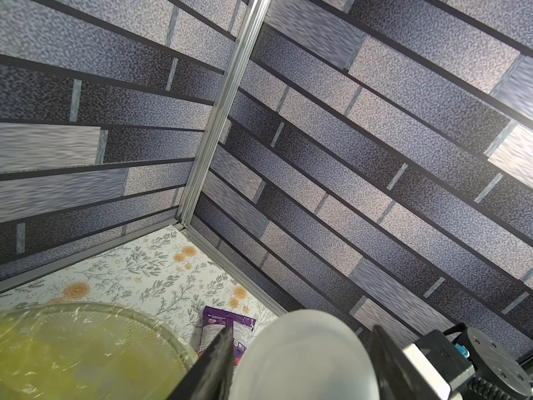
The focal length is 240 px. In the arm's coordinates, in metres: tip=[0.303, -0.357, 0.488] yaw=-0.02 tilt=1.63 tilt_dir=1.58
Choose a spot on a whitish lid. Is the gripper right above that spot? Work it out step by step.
Whitish lid: pixel (305, 364)
Where the gripper would land: (299, 335)
Offset right in the picture ≈ 0.001 m
Offset up in the picture ≈ -0.013 m
Picture right, in the arm's axes = (cos(yaw), sin(yaw)) = (cos(-0.02), sin(-0.02)) = (1.000, -0.020)
Picture up, in the arm's axes = (-sin(yaw), cos(yaw)) = (0.020, 1.000)
Move = offset right × picture right + offset up × picture up = 0.001 × (1.000, -0.020) + (-0.013) × (0.020, 1.000) = (0.001, -0.013) m
Target = tip + move = (0.303, -0.357) + (0.001, -0.013) = (0.304, -0.370) m
Distance to move = √(0.001² + (-0.013)²) = 0.013 m
Lined up (within 0.02 m)? 0.013 < 0.02, so yes
